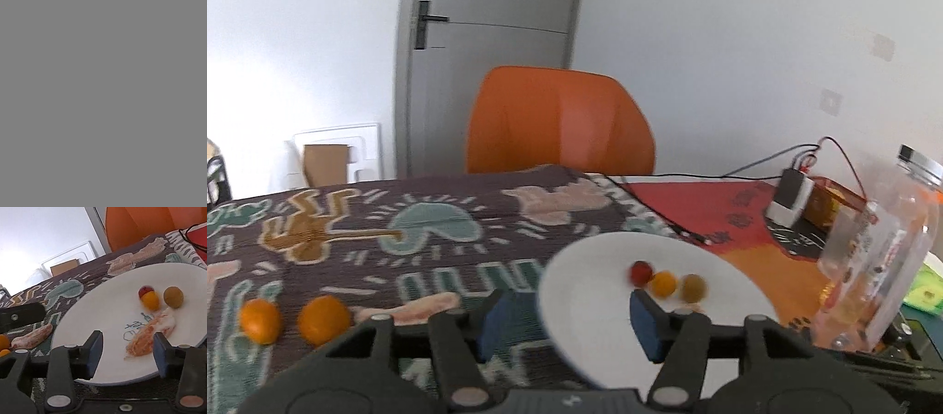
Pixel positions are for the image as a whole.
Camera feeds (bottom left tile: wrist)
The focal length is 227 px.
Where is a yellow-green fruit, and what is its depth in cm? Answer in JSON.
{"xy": [173, 296], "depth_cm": 26.7}
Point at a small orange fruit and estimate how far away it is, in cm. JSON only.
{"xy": [150, 300], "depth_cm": 28.3}
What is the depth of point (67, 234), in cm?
173.7
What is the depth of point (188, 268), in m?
0.285
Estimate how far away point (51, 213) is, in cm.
165.8
